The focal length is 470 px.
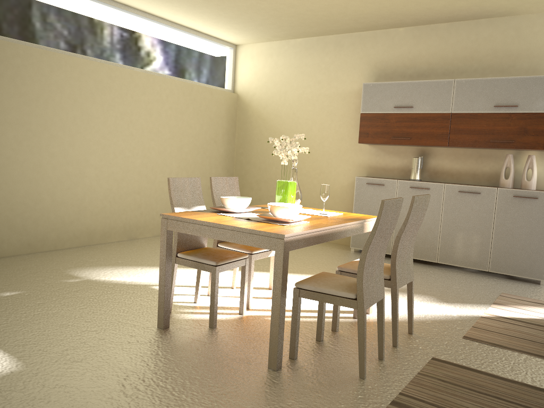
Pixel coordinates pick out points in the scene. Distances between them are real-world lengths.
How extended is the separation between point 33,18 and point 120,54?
113cm

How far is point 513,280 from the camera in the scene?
527cm

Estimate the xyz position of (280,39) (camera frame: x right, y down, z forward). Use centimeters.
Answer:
(13, -251, 719)

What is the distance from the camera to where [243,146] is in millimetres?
7760

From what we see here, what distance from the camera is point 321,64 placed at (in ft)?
22.6

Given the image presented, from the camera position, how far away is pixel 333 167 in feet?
22.4

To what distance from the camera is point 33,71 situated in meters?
4.97

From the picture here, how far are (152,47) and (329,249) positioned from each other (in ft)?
11.9

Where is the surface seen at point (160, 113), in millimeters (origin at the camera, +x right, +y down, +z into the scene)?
(-1530, -1239, 6444)

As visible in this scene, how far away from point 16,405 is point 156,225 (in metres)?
4.49

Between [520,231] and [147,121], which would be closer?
[520,231]

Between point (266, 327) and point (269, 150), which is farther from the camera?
point (269, 150)

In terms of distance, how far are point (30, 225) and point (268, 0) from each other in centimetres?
365

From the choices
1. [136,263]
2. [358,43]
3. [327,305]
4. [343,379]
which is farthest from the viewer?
[358,43]

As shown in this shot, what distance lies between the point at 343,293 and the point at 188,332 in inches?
45.2

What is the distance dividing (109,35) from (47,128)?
147 centimetres

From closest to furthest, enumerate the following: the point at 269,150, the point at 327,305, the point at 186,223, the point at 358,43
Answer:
the point at 186,223
the point at 327,305
the point at 358,43
the point at 269,150

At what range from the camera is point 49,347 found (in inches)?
111

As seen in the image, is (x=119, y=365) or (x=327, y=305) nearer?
(x=119, y=365)

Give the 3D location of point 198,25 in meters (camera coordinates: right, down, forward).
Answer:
(-1.04, -2.52, 6.65)

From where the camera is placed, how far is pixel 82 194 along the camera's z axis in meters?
5.59

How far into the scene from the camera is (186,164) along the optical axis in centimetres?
696

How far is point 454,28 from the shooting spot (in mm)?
5814
